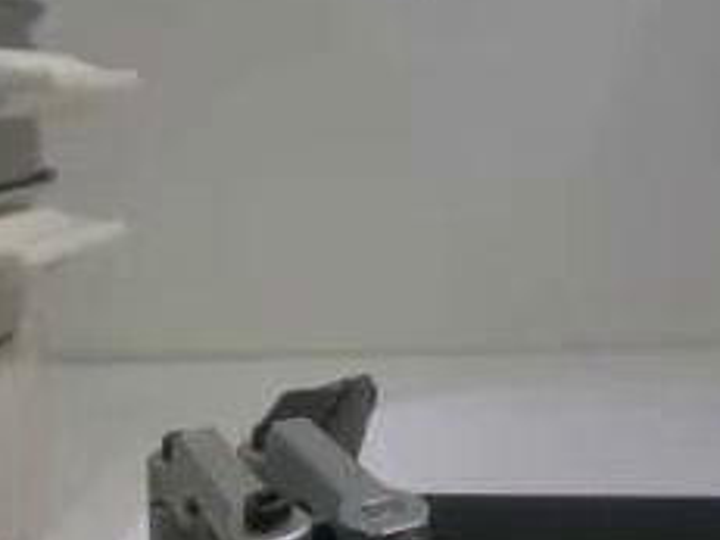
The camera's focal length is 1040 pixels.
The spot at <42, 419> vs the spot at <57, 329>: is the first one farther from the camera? no
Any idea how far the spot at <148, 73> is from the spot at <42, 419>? about 31.7 centimetres
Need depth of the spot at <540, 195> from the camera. about 68.6 centimetres
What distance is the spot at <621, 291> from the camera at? about 69.2 centimetres
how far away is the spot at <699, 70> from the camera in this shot about 65.6 centimetres
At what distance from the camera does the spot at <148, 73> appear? about 70.6 centimetres
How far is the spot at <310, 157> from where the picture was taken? about 70.1 centimetres
